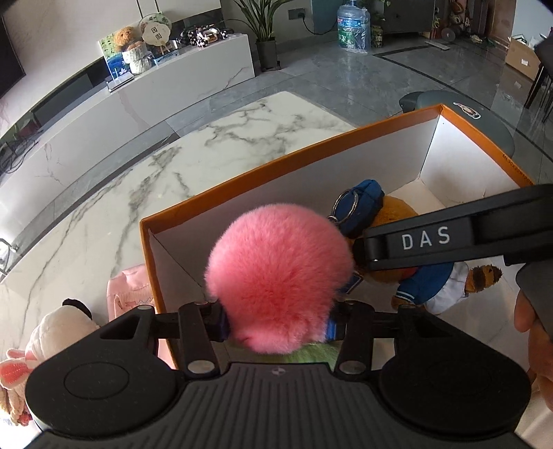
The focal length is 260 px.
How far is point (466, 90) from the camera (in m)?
1.258
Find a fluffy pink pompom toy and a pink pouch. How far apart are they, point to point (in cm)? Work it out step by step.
Fluffy pink pompom toy: at (277, 268), depth ≈ 10.7 cm
Pink pouch: at (129, 290), depth ≈ 21.3 cm
Gap in the image plane ≈ 14.7 cm
Depth gap = 21.3 - 10.7 = 10.6 cm
Distance = √(gap in the image plane² + depth gap²) = √(14.7² + 10.6²) = 18.1 cm
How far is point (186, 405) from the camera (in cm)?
4.4
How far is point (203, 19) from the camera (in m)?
1.129
